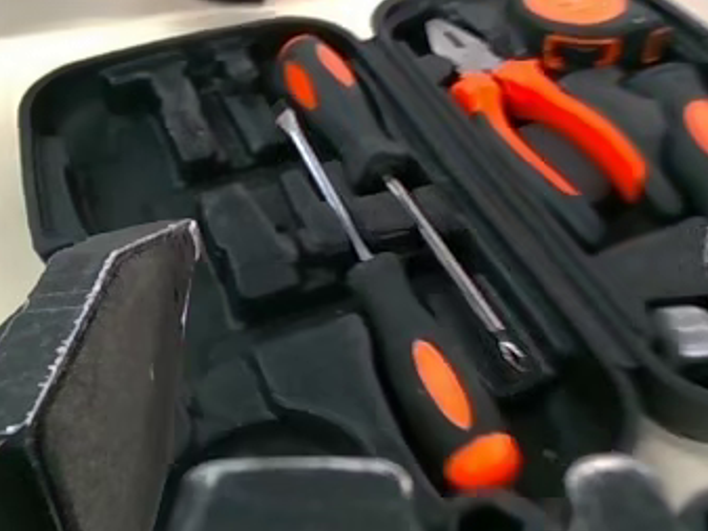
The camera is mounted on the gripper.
The point at x=236, y=68 lies at roughly 34.4 cm from the camera.
The camera depth at the point at x=150, y=110 is 34.5 cm.
The point at x=452, y=487 appears at a camera distance of 22.4 cm.
